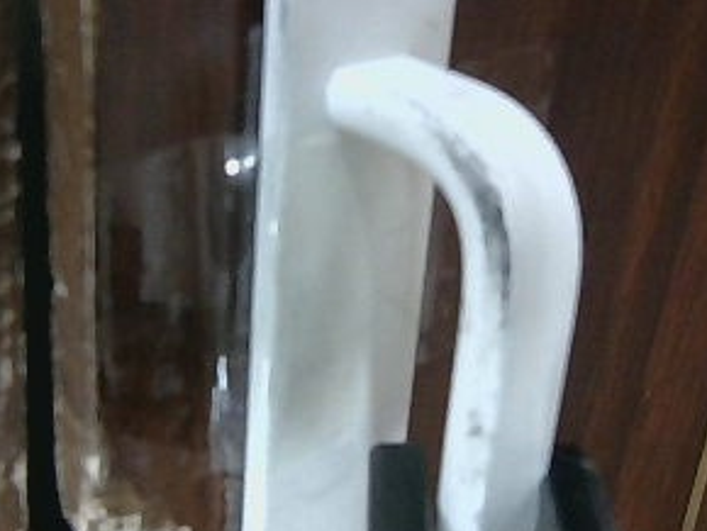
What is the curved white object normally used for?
Pulling something open or shut
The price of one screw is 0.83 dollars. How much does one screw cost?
One screw costs 0.83 dollars.
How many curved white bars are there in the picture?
There is one curved white bar.
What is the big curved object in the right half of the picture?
A white handle
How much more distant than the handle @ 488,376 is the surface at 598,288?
approx. 90 mm
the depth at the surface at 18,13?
approx. 120 mm
